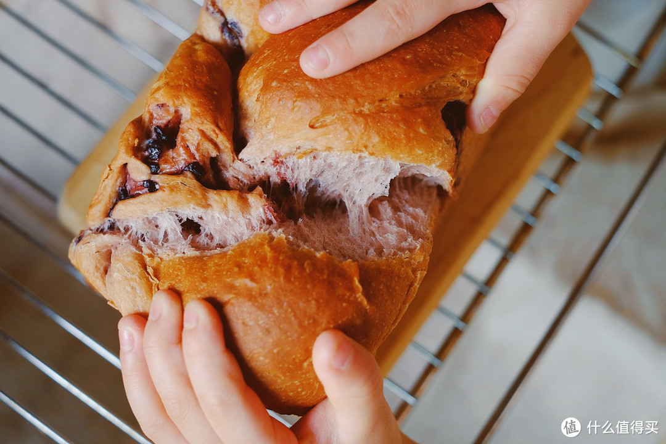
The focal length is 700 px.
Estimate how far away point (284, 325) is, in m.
0.18
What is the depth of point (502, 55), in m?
0.20
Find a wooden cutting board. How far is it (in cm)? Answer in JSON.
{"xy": [469, 199], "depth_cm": 27.3}
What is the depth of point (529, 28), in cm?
20.8
